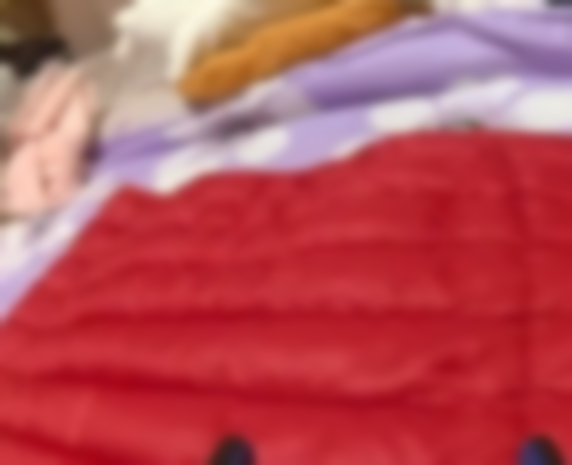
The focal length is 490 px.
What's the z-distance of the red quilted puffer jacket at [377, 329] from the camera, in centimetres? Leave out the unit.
17.7

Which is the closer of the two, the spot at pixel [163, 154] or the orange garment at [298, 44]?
orange garment at [298, 44]

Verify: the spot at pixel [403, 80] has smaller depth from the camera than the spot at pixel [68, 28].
Yes

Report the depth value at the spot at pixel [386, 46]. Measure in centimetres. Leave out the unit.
53.4

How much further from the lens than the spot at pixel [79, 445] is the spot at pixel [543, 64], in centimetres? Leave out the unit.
26.6

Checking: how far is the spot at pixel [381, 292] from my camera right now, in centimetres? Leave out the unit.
18.9

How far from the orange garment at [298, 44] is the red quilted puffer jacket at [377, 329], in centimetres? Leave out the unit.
49.1

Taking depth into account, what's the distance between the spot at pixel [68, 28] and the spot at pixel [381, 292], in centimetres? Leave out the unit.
184.7

